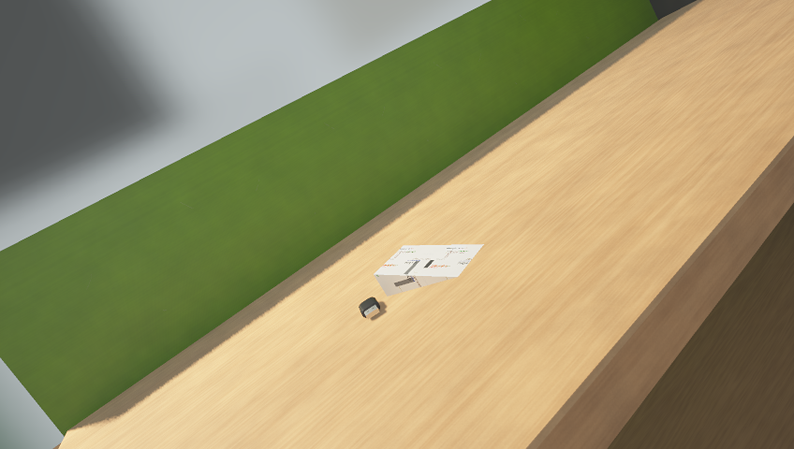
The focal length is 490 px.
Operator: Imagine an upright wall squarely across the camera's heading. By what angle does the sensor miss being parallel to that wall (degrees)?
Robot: About 10 degrees.
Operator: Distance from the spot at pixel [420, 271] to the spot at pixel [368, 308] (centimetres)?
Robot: About 5.6 cm.
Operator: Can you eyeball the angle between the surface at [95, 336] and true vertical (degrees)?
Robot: About 0 degrees.
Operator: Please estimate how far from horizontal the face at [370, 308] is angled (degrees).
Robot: About 9 degrees.
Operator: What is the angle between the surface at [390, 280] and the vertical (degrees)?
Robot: About 1 degree.
